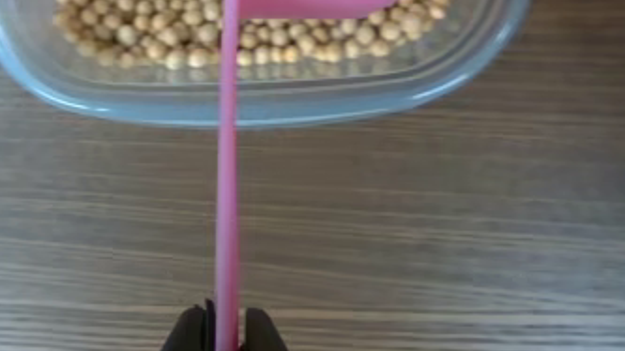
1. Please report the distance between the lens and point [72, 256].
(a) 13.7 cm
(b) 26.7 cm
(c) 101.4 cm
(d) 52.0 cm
(b) 26.7 cm
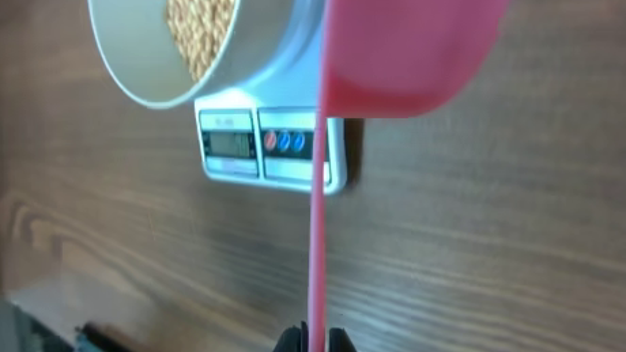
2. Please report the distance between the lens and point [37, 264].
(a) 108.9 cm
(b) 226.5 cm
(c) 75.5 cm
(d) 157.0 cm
(c) 75.5 cm
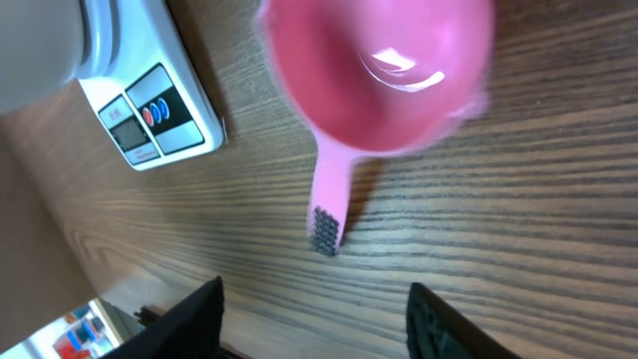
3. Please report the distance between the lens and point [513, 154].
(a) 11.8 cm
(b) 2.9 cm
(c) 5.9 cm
(a) 11.8 cm
